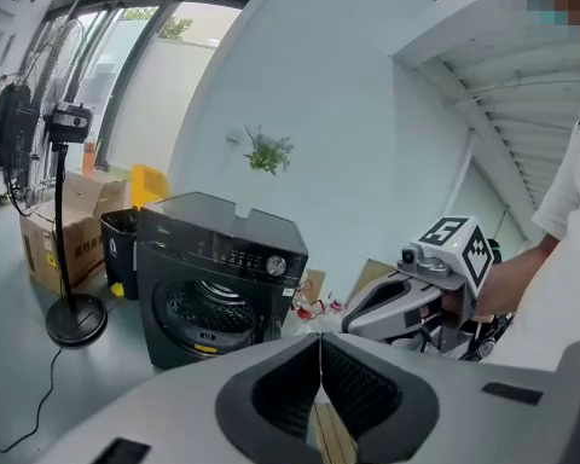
please estimate depth for the drum
939 millimeters
Using depth, how far is the spot at pixel (410, 134) from the spot at pixel (349, 259)?
1161 millimeters
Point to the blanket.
no blanket visible
